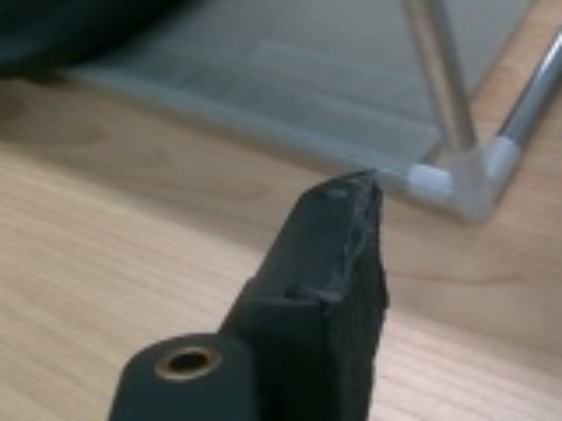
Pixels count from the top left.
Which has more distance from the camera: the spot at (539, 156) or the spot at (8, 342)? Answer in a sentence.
Out of the spot at (8, 342) and the spot at (539, 156), the one further from the camera is the spot at (8, 342).

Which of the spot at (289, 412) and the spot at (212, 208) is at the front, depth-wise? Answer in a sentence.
The nearer to the camera, of the spot at (289, 412) and the spot at (212, 208), is the spot at (289, 412).

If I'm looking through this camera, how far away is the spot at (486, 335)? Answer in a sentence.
The photo places the spot at (486, 335) at a depth of 21.6 centimeters.

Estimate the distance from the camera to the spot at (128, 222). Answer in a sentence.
The distance between the camera and the spot at (128, 222) comes out to 29.6 centimeters.

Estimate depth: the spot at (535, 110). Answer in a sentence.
The camera is separated from the spot at (535, 110) by 24.8 centimeters.

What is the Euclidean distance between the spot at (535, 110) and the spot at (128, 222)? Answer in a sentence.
The 3D distance between the spot at (535, 110) and the spot at (128, 222) comes to 15.1 centimeters.

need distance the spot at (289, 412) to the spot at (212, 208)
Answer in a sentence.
Going straight from the spot at (289, 412) to the spot at (212, 208) covers 20.9 centimeters.

